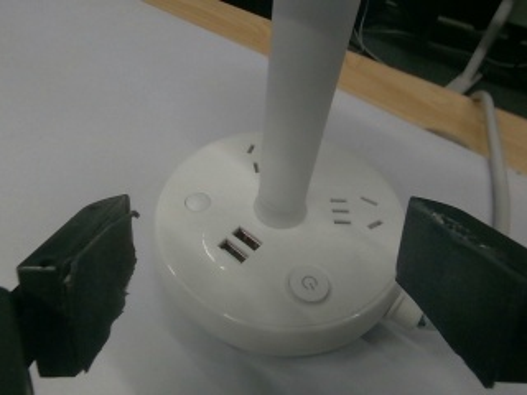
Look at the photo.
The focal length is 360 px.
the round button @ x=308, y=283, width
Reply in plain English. For the round button @ x=308, y=283, the width is 16 mm.
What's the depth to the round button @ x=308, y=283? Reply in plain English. The estimated depth of the round button @ x=308, y=283 from the camera is 141 mm.
